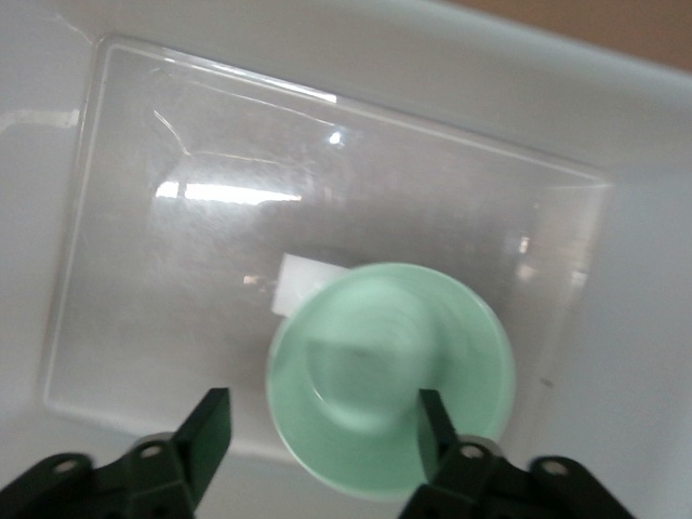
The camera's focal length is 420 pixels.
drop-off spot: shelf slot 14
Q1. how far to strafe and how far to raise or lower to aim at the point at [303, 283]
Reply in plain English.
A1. The move is 1.7 centimeters left and 4.3 centimeters up.

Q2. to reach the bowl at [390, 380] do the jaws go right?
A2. Yes

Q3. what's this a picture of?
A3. it's a view from above of a mint green bowl and a small white piece inside a plastic bin, with a black gripper reaching in.

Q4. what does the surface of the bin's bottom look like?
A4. it's cloudy and glossy, with bright streaks of reflected light.

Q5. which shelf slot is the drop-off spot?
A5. slot 14

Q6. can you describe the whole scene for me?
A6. the camera is looking down into a pale plastic bin with a shiny, cloudy bottom. a light green round bowl sits in it, partly covering a flat white piece. two black gripper fingers poke in from the bottom edge of the photo.

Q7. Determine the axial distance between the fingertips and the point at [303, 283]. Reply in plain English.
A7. Around 8.8 centimeters forward.

